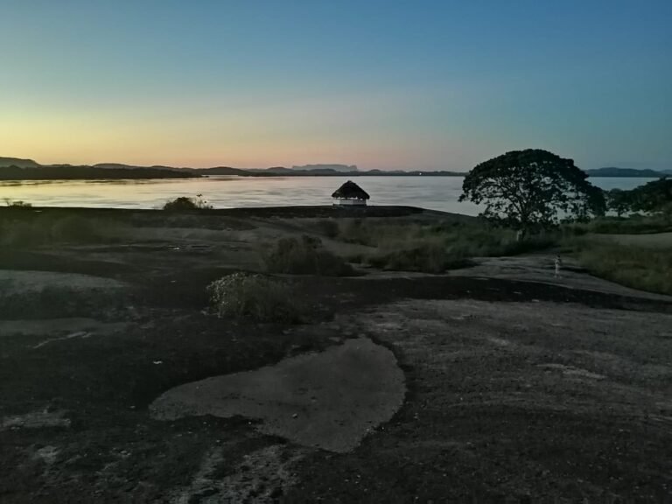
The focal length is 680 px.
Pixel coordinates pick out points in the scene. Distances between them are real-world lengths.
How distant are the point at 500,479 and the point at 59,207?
137 ft

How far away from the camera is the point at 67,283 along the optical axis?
1413 centimetres

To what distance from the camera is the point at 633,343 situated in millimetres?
10203

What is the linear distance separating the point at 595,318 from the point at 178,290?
27.6ft

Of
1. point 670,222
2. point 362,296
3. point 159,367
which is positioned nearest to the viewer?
point 159,367

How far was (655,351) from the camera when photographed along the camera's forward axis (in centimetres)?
966

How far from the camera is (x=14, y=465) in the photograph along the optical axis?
17.7 feet

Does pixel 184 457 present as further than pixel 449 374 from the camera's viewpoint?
No

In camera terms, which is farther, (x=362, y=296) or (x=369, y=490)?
(x=362, y=296)

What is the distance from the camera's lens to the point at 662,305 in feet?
48.0

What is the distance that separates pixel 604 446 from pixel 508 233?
27732 mm

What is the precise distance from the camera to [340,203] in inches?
2078

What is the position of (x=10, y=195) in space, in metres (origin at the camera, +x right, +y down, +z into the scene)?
(-30.69, -5.33, 63.84)

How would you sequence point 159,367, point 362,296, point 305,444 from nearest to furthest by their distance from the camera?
point 305,444, point 159,367, point 362,296

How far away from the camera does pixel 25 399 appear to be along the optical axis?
7.18 m

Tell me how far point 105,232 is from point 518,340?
23368mm

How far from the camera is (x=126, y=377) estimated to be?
823 centimetres

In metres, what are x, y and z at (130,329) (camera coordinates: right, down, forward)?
(-3.27, 1.23, 10.77)

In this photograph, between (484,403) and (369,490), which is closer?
(369,490)

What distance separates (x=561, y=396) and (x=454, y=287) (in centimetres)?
842

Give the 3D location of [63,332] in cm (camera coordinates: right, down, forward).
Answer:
(-425, 126, 1054)

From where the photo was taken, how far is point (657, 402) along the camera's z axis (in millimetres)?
7273

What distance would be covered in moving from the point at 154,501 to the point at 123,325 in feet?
22.0
